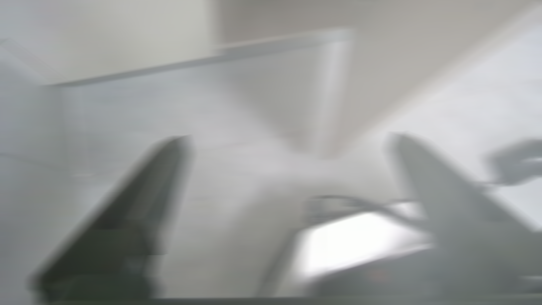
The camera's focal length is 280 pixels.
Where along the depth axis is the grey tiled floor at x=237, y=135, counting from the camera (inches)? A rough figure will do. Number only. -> 29
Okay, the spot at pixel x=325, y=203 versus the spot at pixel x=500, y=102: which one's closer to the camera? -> spot at pixel x=325, y=203
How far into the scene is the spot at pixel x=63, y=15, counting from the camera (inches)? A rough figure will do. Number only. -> 18
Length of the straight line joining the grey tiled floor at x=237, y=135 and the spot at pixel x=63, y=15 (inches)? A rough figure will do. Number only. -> 17
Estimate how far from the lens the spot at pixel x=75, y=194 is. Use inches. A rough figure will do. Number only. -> 25
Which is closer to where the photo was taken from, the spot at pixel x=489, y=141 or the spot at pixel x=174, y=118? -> spot at pixel x=174, y=118
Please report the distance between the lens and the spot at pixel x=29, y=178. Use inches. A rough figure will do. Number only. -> 20
